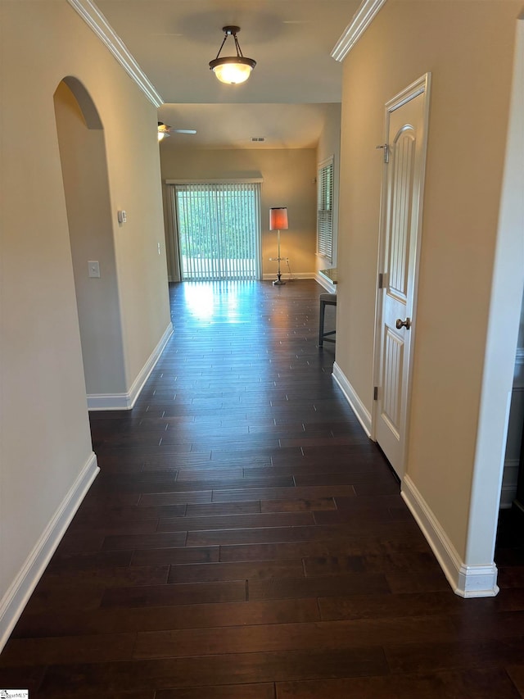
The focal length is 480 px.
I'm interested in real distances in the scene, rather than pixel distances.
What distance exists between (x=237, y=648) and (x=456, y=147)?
2.05 meters

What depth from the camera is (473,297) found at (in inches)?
69.8

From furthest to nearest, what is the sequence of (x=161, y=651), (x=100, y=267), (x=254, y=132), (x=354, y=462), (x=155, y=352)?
1. (x=254, y=132)
2. (x=155, y=352)
3. (x=100, y=267)
4. (x=354, y=462)
5. (x=161, y=651)

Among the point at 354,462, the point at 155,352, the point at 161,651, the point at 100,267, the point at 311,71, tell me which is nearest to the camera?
the point at 161,651

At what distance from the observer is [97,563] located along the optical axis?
2.18 meters

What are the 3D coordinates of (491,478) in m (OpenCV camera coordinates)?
(0.87, 0.49, 1.83)

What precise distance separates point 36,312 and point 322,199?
8.22 m

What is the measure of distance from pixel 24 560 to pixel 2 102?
1.84 metres

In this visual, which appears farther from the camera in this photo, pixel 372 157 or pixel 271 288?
pixel 271 288

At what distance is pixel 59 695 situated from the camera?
1.58m

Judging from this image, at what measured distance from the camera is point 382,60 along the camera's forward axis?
111 inches

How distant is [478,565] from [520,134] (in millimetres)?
1585

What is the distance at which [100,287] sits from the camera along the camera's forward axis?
3.67 metres

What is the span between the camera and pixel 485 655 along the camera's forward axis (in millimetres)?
1688

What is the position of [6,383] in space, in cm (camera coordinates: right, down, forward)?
(-99, 13, 187)

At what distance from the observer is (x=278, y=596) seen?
197 cm

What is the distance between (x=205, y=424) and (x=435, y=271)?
82.2 inches

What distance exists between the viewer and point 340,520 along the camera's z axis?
2.44 meters

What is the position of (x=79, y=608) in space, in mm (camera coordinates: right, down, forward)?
(-732, 1034, 1930)

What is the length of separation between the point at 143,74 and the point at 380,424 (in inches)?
143

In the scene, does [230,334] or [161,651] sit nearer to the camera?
[161,651]

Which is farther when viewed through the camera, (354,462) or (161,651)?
(354,462)

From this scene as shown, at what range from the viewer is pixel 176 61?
3.99m
